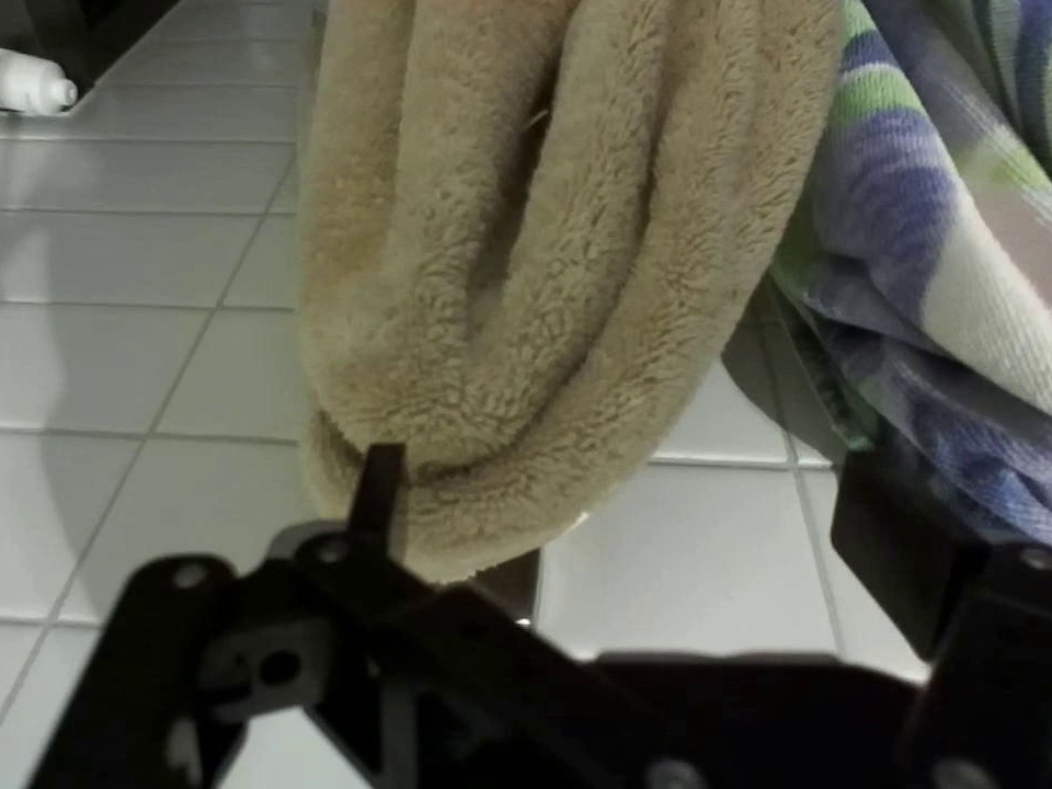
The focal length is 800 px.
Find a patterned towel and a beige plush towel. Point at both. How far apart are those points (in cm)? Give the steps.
Patterned towel: at (975, 266), depth ≈ 19.6 cm
Beige plush towel: at (533, 250), depth ≈ 18.8 cm
Gap in the image plane ≈ 10.9 cm
Depth gap = 19.6 - 18.8 = 0.8 cm
Distance = sqrt(gap in the image plane^2 + depth gap^2) = sqrt(10.9^2 + 0.8^2) = 10.9 cm
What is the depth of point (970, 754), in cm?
7.2
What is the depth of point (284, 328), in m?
0.332
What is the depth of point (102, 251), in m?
0.375
